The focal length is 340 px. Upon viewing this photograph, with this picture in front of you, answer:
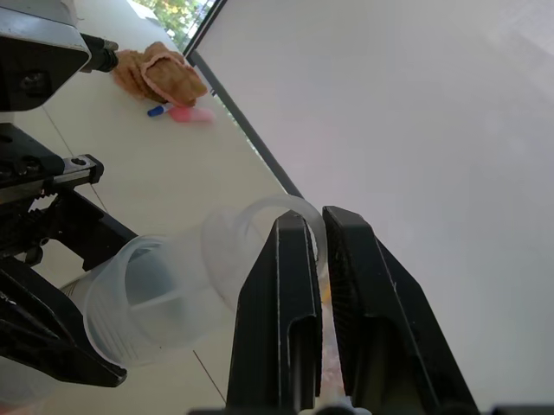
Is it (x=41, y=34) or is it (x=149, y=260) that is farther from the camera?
(x=149, y=260)

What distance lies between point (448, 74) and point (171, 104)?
0.481 metres

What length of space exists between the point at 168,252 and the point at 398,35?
0.662 m

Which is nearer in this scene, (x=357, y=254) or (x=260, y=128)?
(x=357, y=254)

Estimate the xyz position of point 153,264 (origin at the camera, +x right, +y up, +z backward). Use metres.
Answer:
(-0.048, -0.023, -0.138)

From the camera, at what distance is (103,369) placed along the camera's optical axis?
119 mm

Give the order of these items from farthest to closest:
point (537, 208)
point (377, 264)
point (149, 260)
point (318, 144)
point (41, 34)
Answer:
point (318, 144)
point (537, 208)
point (149, 260)
point (41, 34)
point (377, 264)

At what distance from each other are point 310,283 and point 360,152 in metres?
0.695

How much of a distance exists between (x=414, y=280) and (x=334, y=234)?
0.068ft

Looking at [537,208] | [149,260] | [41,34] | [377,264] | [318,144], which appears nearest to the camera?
[377,264]

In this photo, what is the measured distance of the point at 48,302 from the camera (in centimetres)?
10.8

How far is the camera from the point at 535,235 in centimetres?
56.8

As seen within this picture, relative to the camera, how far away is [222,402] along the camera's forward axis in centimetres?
32.9

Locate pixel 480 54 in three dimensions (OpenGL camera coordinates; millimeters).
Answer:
(348, 254, -566)

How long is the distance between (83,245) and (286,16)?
0.743m

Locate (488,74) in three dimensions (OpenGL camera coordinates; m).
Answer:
(0.359, 0.220, -0.563)

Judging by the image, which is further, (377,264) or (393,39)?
(393,39)

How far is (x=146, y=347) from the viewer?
0.128 metres

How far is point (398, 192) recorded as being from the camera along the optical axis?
2.270 ft

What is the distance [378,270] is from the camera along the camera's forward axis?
0.067m

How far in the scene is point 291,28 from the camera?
752mm

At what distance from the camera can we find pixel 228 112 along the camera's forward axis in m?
0.879
